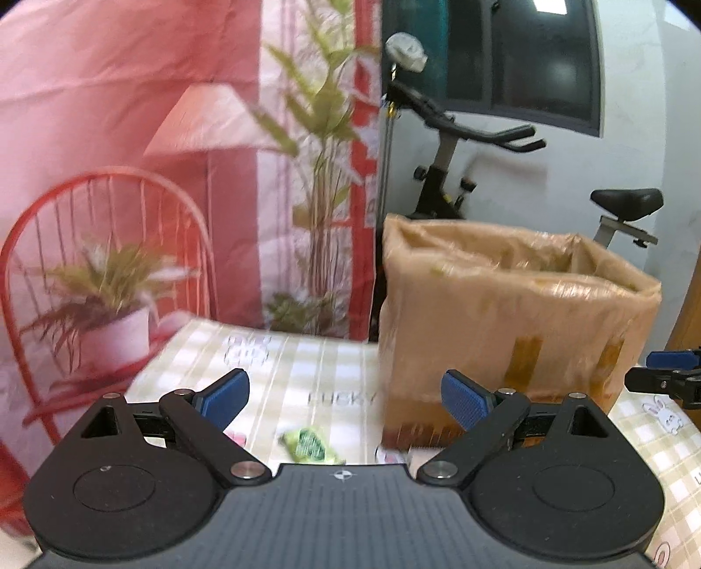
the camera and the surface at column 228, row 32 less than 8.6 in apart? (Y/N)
N
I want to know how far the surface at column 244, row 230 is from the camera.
24.8 in
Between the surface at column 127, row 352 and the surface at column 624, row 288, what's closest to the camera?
the surface at column 624, row 288
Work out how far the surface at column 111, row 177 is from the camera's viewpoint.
15.4 in
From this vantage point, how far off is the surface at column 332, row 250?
33.1 in
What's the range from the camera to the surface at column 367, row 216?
36.0 in
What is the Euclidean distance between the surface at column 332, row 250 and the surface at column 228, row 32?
23.1 in
